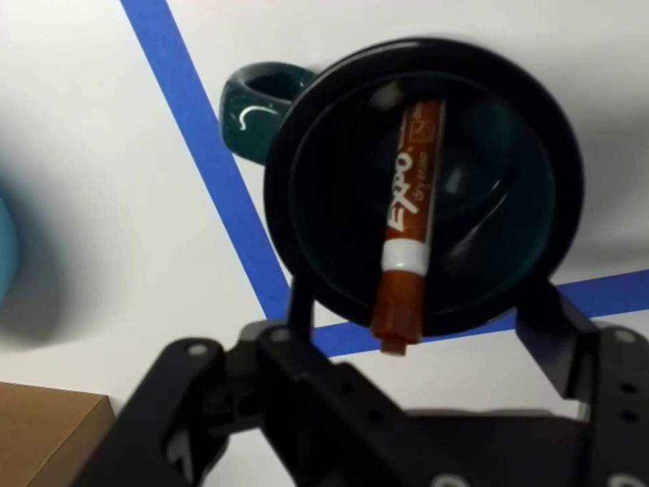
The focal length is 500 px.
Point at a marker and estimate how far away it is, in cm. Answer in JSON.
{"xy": [407, 197], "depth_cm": 18.1}
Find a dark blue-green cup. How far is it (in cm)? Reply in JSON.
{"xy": [569, 182], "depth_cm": 14.8}
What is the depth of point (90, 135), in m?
0.28
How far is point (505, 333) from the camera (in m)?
0.28
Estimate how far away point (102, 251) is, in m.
0.32
